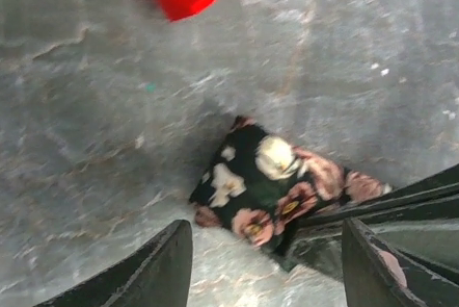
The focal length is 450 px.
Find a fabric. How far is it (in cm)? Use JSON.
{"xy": [268, 183], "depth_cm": 15.3}
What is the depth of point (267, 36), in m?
0.17
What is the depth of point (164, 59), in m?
0.15
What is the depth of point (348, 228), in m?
0.13
